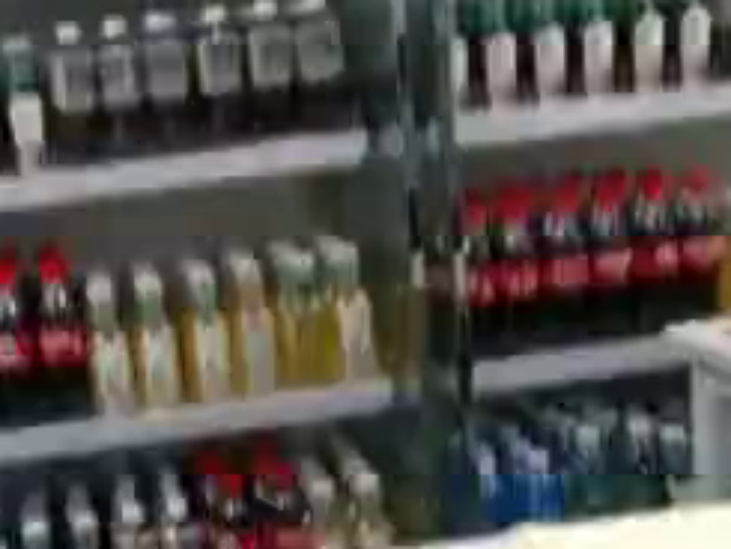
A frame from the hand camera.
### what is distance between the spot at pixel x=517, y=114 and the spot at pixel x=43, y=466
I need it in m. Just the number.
0.915

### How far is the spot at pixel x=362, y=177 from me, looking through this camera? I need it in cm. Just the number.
152.5

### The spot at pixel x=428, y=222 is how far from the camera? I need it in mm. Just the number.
1375

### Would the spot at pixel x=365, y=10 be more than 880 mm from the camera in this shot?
yes

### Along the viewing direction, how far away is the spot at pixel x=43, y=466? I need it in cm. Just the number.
155.3

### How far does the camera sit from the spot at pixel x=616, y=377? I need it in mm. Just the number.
1761

